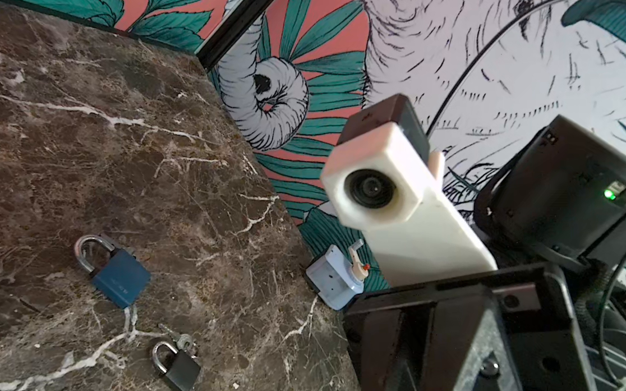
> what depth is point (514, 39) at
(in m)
0.609 meters
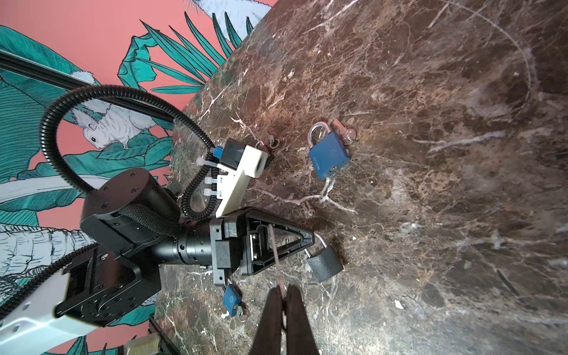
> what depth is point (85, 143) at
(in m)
0.667 meters
